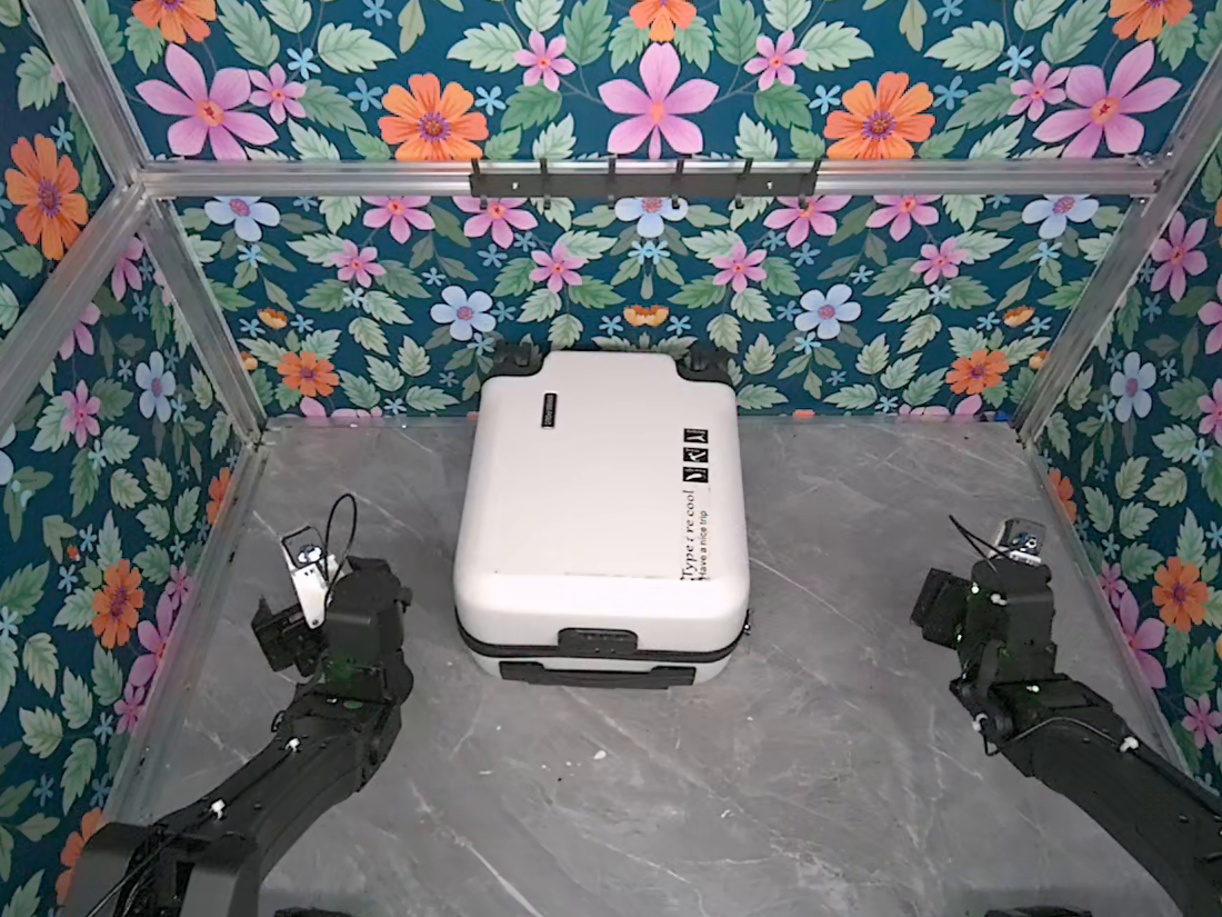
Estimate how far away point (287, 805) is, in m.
0.53
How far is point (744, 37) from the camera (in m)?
0.84
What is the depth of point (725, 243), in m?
1.04
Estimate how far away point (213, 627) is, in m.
1.02
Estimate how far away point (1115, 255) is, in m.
1.02
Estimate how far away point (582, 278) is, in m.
1.08
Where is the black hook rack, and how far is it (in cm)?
(542, 183), 93.3 cm
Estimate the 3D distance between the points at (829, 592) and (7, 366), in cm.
91.0
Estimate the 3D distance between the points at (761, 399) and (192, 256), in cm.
80.5
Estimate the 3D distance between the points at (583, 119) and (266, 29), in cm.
33.6
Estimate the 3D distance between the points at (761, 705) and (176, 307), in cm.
89.4
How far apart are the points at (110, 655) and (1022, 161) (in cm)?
120.3
